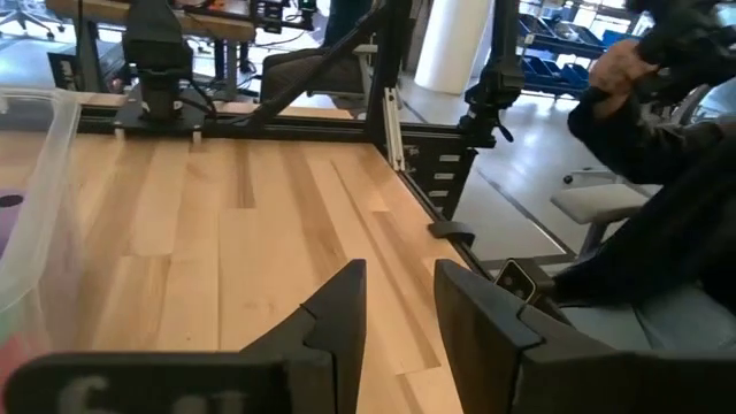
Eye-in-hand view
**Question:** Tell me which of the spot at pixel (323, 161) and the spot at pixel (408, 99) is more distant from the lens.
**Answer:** The spot at pixel (408, 99)

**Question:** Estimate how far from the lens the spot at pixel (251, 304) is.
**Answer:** 33.7 centimeters

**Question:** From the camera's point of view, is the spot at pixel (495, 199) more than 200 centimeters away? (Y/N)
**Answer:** Y

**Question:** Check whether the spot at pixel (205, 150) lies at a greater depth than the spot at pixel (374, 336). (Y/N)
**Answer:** Y

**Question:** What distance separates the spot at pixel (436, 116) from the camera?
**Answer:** 376.6 centimeters

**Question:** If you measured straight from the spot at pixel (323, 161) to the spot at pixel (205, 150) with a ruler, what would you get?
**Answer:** 18.3 centimeters

